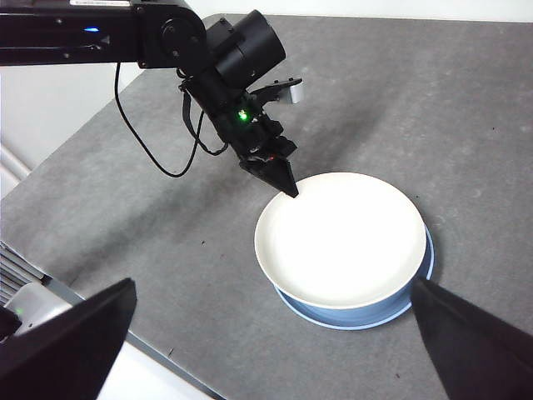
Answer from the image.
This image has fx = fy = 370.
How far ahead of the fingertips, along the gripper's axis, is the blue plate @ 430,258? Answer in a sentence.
The approach-axis offset between the TCP and the blue plate @ 430,258 is 285 mm.
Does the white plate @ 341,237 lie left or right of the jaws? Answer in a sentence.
In this image, the white plate @ 341,237 sits on the gripper's right.
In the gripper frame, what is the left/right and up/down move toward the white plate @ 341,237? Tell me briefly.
Shift 87 mm to the right and 147 mm down.
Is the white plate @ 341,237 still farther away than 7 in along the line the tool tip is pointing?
Yep
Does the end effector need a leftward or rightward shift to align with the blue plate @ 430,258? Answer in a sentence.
In the photo, the blue plate @ 430,258 is found to the right of the gripper.
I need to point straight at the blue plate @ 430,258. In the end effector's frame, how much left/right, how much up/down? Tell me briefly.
Shift 186 mm to the right and 155 mm down.
